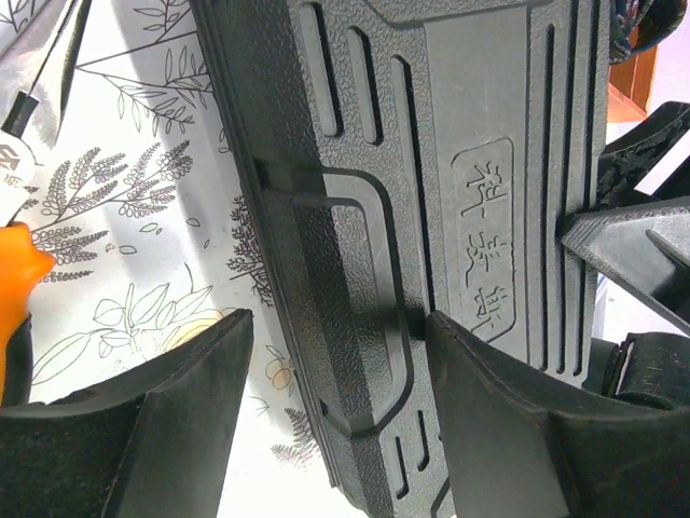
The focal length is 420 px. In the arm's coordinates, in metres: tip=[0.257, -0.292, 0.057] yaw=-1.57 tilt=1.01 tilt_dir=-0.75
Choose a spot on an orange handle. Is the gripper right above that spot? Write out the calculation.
Orange handle: pixel (25, 264)
Where the gripper would land: (337, 316)
Gap right in the picture ≈ -0.082 m
Gap up in the picture ≈ 0.027 m
Picture right, in the arm's axes = (cos(yaw), sin(yaw)) = (cos(-1.57), sin(-1.57)) = (0.001, -1.000)
Picture up, in the arm's axes = (-sin(yaw), cos(yaw)) = (1.000, 0.001)
Move = gap right · picture right + gap up · picture up = -0.082 · (0.001, -1.000) + 0.027 · (1.000, 0.001) = (0.027, 0.082) m
Goal = tip + move = (0.257, -0.292) + (0.027, 0.082) = (0.284, -0.210) m
Length of the move = √(0.027² + 0.082²) = 0.086 m
Lined up (within 0.02 m)? 0.086 ≥ 0.02, so no
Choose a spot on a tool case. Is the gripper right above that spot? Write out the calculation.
Tool case: pixel (417, 140)
Where the gripper would land: (337, 316)
Gap right in the picture ≈ 0.007 m
Gap up in the picture ≈ 0.059 m
Picture right, in the arm's axes = (cos(yaw), sin(yaw)) = (cos(-1.57), sin(-1.57)) = (0.001, -1.000)
Picture up, in the arm's axes = (-sin(yaw), cos(yaw)) = (1.000, 0.001)
Move = gap right · picture right + gap up · picture up = 0.007 · (0.001, -1.000) + 0.059 · (1.000, 0.001) = (0.059, -0.007) m
Goal = tip + move = (0.257, -0.292) + (0.059, -0.007) = (0.316, -0.299) m
Length of the move = √(0.059² + (-0.007)²) = 0.059 m
Lined up (within 0.02 m)? 0.059 ≥ 0.02, so no
